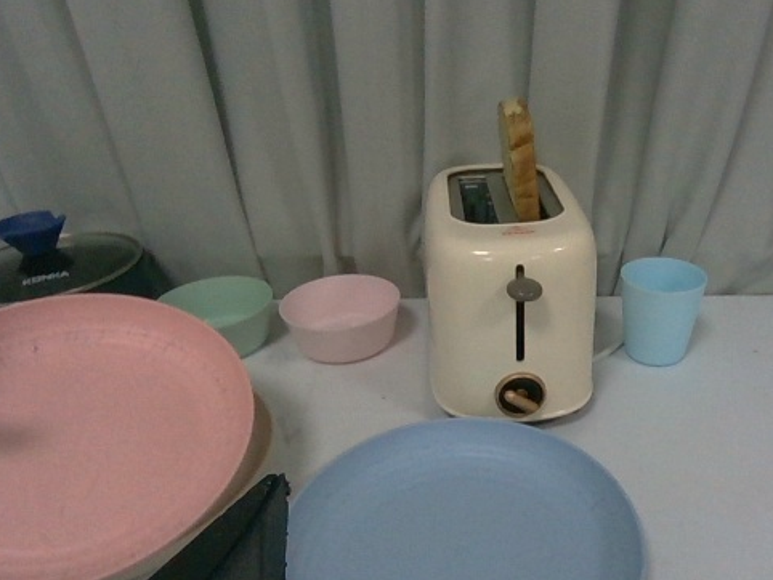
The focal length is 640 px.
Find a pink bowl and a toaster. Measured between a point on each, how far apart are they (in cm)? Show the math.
Pink bowl: pixel (335, 335), depth ≈ 59.7 cm
Toaster: pixel (510, 282), depth ≈ 44.8 cm
Difference in the image plane ≈ 15.8 cm
Depth difference = 59.7 - 44.8 = 14.9 cm
Straight-line distance = √(difference in the image plane² + depth difference²) = √(15.8² + 14.9²) = 21.7 cm
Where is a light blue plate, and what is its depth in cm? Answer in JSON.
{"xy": [467, 551], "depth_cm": 41.1}
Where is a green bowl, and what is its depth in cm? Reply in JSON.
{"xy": [233, 303], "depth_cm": 68.5}
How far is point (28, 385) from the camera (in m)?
0.463
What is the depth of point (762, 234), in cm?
67.8
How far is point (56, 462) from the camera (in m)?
0.433
